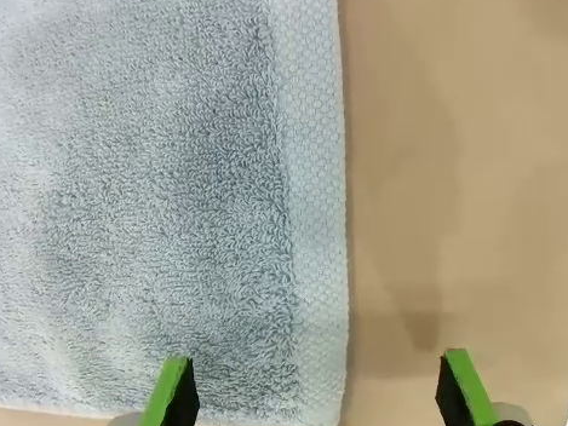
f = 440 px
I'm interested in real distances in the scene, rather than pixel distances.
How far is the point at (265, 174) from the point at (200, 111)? Around 2.7 centimetres.
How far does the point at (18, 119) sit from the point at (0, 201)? Around 3.2 centimetres.
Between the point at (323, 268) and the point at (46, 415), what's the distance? Around 14.7 centimetres.
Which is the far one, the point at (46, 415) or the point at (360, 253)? The point at (46, 415).
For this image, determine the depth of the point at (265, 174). Around 13.2 centimetres.
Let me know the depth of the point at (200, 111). Around 12.6 centimetres.
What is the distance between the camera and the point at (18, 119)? Around 12.9 centimetres.
